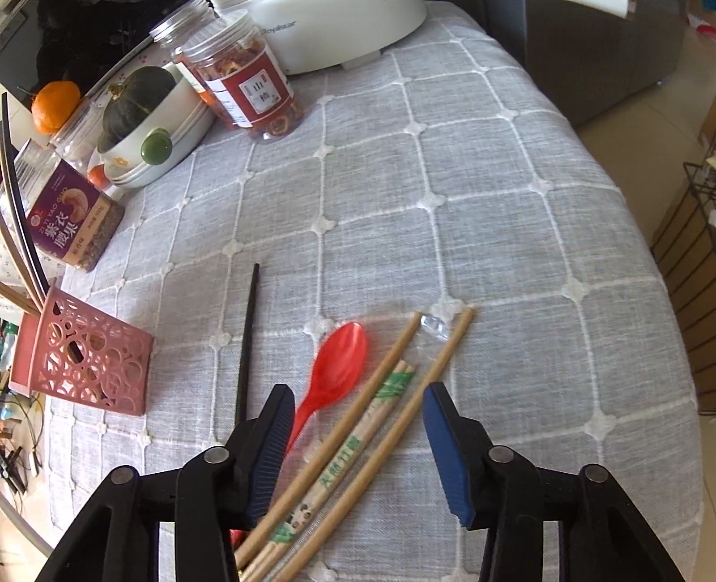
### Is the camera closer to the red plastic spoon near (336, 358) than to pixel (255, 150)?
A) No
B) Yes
B

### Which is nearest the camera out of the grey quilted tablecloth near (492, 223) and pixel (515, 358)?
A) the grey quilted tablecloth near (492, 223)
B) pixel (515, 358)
B

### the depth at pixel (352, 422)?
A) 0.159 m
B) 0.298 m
A

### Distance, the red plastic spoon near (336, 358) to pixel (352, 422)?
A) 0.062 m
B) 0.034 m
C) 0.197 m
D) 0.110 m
B

